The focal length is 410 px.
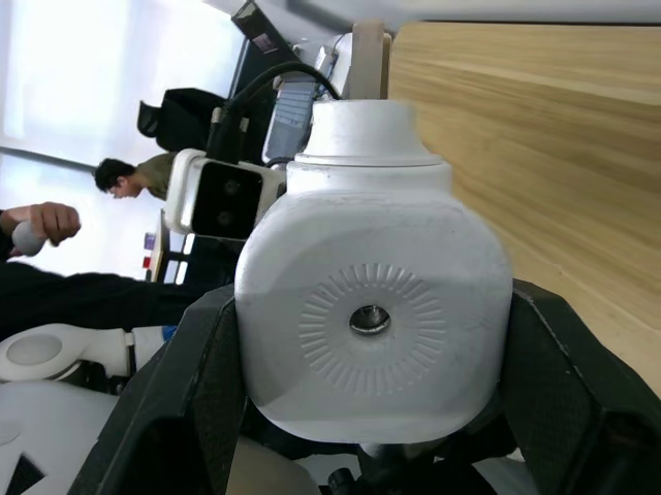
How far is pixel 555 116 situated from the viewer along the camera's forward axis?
0.41 metres

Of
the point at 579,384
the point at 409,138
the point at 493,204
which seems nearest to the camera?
the point at 579,384

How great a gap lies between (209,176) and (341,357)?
0.505 ft

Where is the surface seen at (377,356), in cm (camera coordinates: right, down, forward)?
(0.9, 2.2, 8.4)

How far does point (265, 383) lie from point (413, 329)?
1.31 inches

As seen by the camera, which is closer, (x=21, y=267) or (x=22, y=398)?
(x=22, y=398)

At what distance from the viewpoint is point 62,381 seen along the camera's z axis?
0.33 meters

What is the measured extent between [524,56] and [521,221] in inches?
7.72

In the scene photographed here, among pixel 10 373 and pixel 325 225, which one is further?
pixel 10 373

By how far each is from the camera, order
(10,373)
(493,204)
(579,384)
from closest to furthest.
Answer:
(579,384) < (10,373) < (493,204)

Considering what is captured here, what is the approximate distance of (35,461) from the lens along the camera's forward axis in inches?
10.02

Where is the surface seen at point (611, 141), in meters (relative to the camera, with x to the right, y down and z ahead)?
(0.253, -0.099, 0.358)

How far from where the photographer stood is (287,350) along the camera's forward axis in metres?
0.08

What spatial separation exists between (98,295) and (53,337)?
61.0cm

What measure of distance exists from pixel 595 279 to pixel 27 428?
1.509 feet

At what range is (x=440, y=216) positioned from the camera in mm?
76

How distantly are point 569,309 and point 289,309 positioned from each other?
0.05m

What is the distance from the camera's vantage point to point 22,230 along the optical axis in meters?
0.83

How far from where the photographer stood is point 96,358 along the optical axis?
1.159 feet

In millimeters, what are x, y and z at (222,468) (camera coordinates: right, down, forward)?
(-20, 40, 73)

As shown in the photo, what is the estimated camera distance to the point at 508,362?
0.09m

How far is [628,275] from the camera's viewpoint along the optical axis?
1.083 feet

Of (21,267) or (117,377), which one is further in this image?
(21,267)
